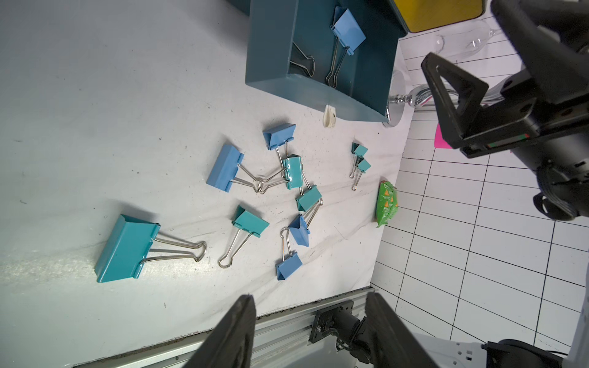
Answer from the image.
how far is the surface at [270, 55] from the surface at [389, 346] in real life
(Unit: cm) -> Estimated: 17.6 centimetres.
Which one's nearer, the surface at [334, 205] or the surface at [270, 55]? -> The surface at [270, 55] sits closer.
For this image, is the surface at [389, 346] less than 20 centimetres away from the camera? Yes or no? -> yes
